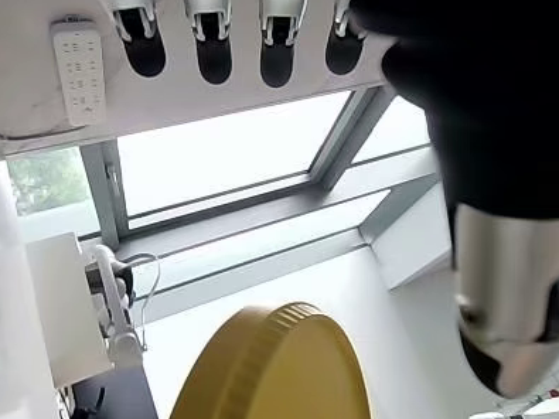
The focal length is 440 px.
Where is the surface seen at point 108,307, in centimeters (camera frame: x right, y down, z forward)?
(-36.9, 21.3, 95.5)

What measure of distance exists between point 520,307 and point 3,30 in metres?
0.751

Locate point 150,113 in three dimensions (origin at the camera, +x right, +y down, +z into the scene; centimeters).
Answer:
(-25.1, -18.7, 86.7)

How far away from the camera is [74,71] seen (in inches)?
27.67

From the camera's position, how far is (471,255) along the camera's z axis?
6.7 centimetres

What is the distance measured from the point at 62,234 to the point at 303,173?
3.830 feet

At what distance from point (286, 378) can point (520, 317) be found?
0.154m

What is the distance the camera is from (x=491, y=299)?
6.8 cm

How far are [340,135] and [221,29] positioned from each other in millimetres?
1610

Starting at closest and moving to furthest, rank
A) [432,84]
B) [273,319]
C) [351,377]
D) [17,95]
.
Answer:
[432,84]
[273,319]
[351,377]
[17,95]

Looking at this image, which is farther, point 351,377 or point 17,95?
point 17,95

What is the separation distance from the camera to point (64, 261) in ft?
3.166

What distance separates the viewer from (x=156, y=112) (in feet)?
2.855

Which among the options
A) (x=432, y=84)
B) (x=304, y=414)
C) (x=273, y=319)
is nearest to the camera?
(x=432, y=84)

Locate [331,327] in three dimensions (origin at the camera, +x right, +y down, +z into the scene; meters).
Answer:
(0.031, 0.069, 0.256)

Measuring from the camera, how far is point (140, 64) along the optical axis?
0.583 feet

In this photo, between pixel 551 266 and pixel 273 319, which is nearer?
pixel 551 266

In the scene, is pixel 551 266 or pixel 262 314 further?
pixel 262 314

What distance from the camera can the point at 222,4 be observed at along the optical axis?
0.528 feet

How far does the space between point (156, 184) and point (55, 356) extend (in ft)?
2.773

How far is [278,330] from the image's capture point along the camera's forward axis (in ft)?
0.660

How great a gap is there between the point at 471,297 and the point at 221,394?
0.417ft

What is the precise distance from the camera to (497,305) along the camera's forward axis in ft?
0.225
